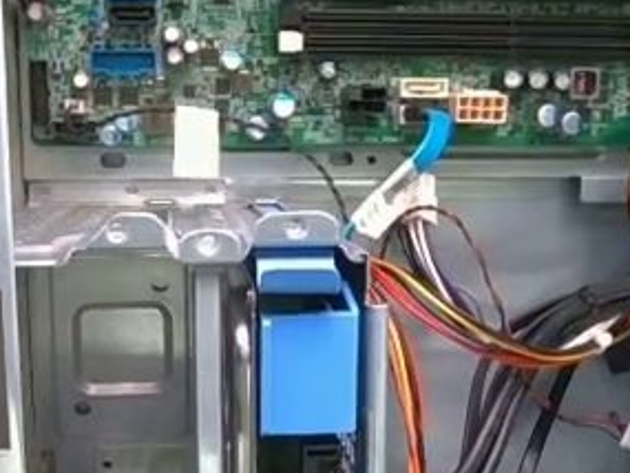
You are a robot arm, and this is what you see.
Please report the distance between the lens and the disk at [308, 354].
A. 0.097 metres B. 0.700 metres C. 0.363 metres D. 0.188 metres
D.
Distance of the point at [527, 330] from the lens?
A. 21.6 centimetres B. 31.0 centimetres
B.
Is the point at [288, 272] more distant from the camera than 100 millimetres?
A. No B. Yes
B.
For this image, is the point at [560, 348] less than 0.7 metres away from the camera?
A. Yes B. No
A.
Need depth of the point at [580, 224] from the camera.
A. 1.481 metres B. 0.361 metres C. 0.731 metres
B.
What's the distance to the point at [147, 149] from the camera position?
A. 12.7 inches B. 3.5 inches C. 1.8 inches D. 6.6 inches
A.
